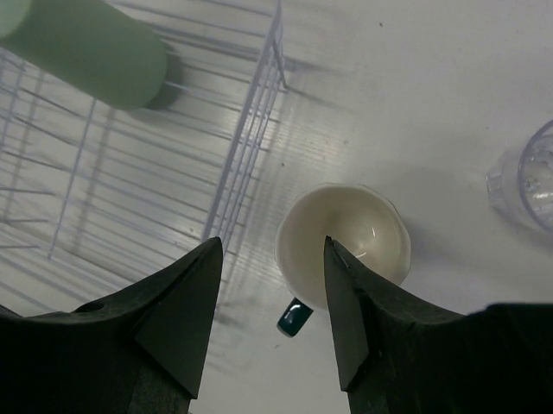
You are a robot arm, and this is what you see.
Suppose the mug near x=375, y=239 stays put and the pale green tumbler near x=106, y=53 gets nudged away from it. Seen from the camera, does the pale green tumbler near x=106, y=53 slide left or right? Return JSON.
Answer:
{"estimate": "left"}
A puck slides from the mug near x=375, y=239 horizontally toward the right border of the image. Will it go over the image's central vertical line? Return JSON.
Answer:
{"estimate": "no"}
If the camera pans right, does the pale green tumbler near x=106, y=53 leave the frame earlier or later than whatever is at the centre right now? Return JSON.
Answer:
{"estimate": "earlier"}
